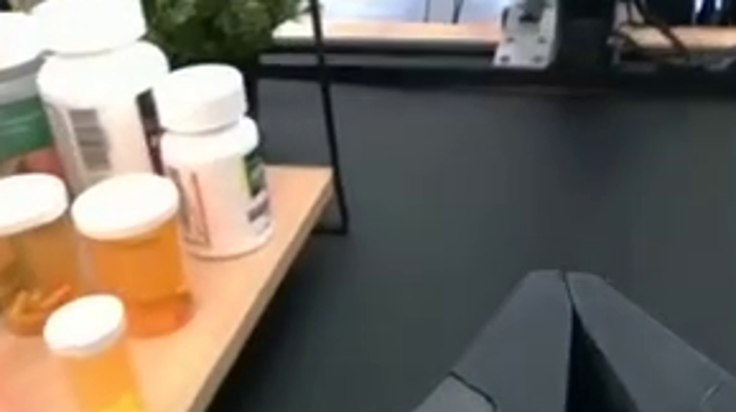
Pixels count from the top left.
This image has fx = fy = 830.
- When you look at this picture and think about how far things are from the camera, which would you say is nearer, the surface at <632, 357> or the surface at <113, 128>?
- the surface at <632, 357>
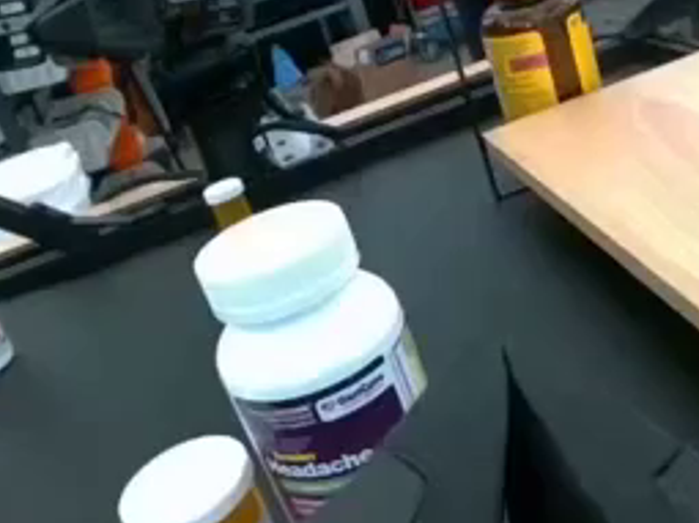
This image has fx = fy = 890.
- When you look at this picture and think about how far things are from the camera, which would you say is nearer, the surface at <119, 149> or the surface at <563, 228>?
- the surface at <563, 228>
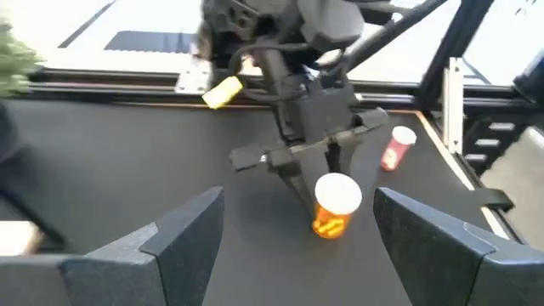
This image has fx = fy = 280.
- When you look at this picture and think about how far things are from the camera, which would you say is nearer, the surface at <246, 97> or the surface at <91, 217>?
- the surface at <91, 217>
